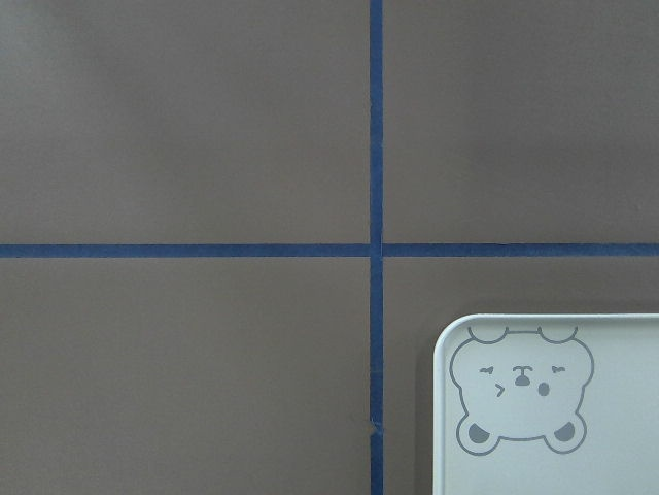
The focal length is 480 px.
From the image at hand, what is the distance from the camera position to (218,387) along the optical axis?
0.36 meters

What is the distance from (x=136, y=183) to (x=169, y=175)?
2.5 centimetres

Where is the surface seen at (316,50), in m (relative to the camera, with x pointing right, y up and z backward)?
(-0.010, 0.152, -0.364)

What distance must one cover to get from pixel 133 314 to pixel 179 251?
2.29 inches

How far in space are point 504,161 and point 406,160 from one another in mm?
76

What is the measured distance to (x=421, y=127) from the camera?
367 mm

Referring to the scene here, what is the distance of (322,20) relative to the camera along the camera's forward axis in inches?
14.33

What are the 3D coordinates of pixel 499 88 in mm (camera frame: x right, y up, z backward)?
(131, 125, -369)

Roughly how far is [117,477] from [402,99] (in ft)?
1.17

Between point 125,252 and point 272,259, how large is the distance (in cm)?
11.0

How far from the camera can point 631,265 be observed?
1.223ft

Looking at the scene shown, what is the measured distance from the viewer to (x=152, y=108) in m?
0.36

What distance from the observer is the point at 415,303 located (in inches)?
14.43

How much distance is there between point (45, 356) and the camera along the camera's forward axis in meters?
0.36

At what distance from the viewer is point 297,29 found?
0.36 metres

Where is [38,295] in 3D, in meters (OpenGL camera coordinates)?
(-0.217, -0.034, -0.356)

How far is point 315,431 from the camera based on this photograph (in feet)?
1.19

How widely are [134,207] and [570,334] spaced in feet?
1.14
